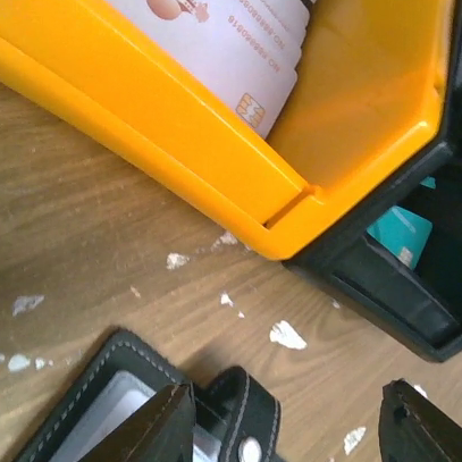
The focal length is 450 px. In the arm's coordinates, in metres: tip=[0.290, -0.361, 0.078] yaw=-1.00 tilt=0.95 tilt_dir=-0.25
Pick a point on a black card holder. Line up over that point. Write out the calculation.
Black card holder: pixel (241, 411)
Where the gripper would land: (145, 382)
Error right in the picture ~ 0.025 m
Error up in the picture ~ -0.010 m
Picture right, in the arm's axes = (cos(yaw), sin(yaw)) = (cos(-1.00), sin(-1.00)) = (0.540, -0.841)
Picture up, in the arm's axes = (-sin(yaw), cos(yaw)) = (0.841, 0.540)
Move = error right * picture right + error up * picture up = 0.025 * (0.540, -0.841) + (-0.010) * (0.841, 0.540) = (0.005, -0.026) m
Target = tip + move = (0.290, -0.361) + (0.005, -0.026) = (0.295, -0.387) m
Distance to move = sqrt(0.005**2 + (-0.026)**2) = 0.026 m
Lined up before the move (within 0.02 m)? 0.026 >= 0.02, so no
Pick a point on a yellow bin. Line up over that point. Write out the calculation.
Yellow bin: pixel (364, 107)
Where the gripper would land: (145, 382)
Error right in the picture ~ 0.050 m
Error up in the picture ~ 0.088 m
Picture right, in the arm's axes = (cos(yaw), sin(yaw)) = (cos(-1.00), sin(-1.00)) = (0.540, -0.841)
Picture up, in the arm's axes = (-sin(yaw), cos(yaw)) = (0.841, 0.540)
Move = error right * picture right + error up * picture up = 0.050 * (0.540, -0.841) + 0.088 * (0.841, 0.540) = (0.101, 0.005) m
Target = tip + move = (0.290, -0.361) + (0.101, 0.005) = (0.391, -0.356) m
Distance to move = sqrt(0.101**2 + 0.005**2) = 0.101 m
Lined up before the move (within 0.02 m)? 0.101 >= 0.02, so no
